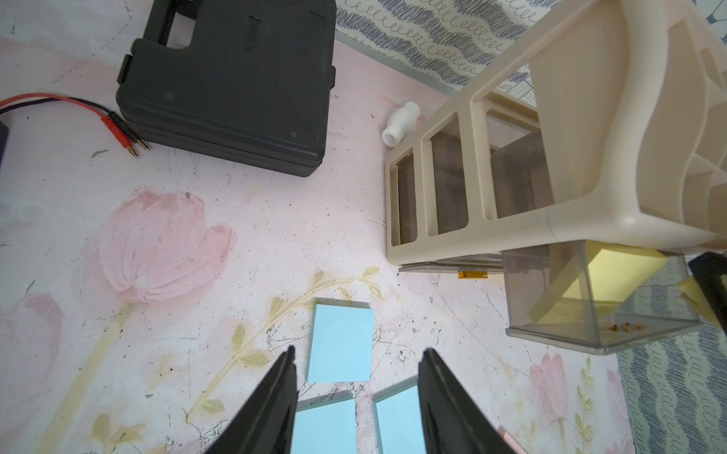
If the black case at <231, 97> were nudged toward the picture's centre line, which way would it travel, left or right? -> Right
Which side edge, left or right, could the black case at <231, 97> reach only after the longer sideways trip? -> Right
